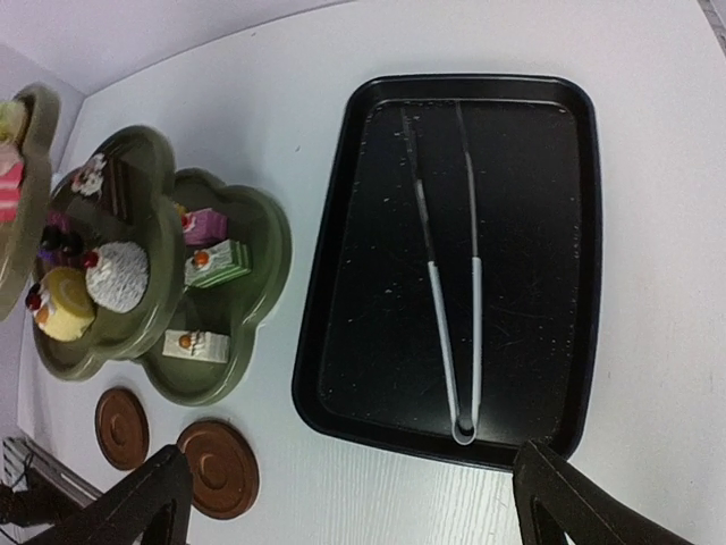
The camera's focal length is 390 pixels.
Query: If this photo were flipped top-to-bottom, on which side of centre would the brown coaster at (220, 457) be: left or right?
a. right
b. left
Result: b. left
Query: With the gripper at the image centre, which of its sides is less likely to bump the brown coaster at (220, 457), right or left?
a. left
b. right
Result: b. right
